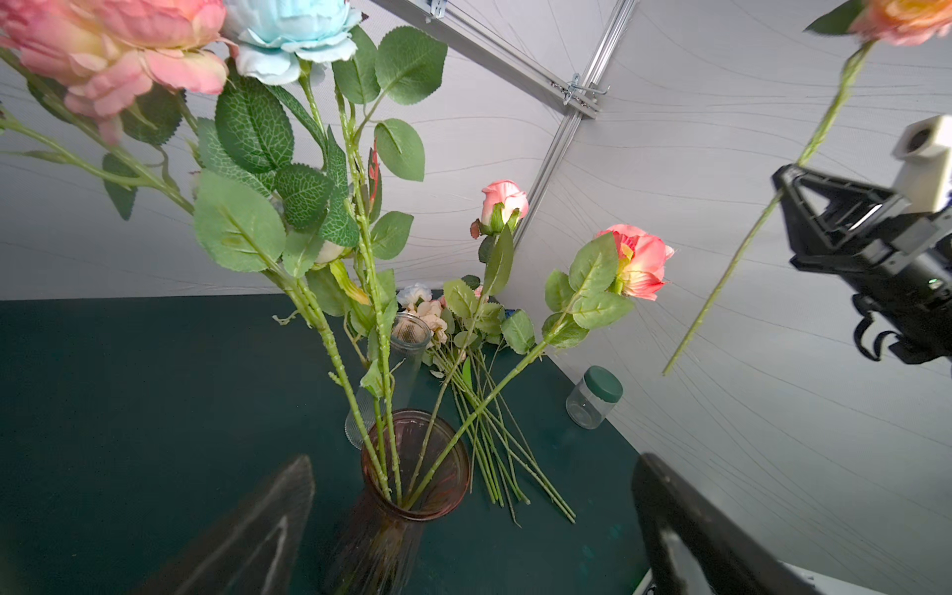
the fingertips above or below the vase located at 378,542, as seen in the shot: Above
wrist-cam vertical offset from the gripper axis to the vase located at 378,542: Down 0.238 m
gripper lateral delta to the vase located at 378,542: Left 0.083 m
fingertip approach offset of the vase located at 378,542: 0.109 m
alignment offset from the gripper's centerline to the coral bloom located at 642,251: Right 0.159 m, down 0.021 m
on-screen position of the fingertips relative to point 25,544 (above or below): Above
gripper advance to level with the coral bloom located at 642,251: 0.227 m
